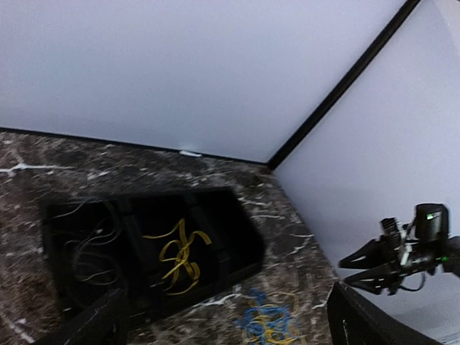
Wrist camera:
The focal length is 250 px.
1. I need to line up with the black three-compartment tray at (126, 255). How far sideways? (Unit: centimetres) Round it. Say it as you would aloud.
left thirteen centimetres
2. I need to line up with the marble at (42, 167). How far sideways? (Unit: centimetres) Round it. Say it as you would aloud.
left thirty-three centimetres
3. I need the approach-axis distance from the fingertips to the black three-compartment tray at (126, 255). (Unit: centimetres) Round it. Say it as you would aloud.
seventeen centimetres
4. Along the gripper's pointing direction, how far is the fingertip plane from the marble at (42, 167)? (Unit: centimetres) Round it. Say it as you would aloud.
twenty-seven centimetres
